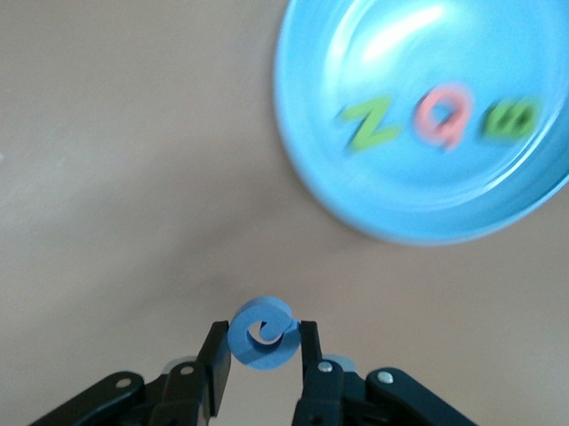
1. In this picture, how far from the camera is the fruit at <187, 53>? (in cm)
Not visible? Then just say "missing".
missing
2. In this picture, how far from the camera is the surface at <97, 398>? (in cm)
around 10.0 centimeters
3. I need the actual distance from the surface at <332, 301> to the surface at <326, 368>, not the on-screen one. (in cm)
around 14.9 centimeters
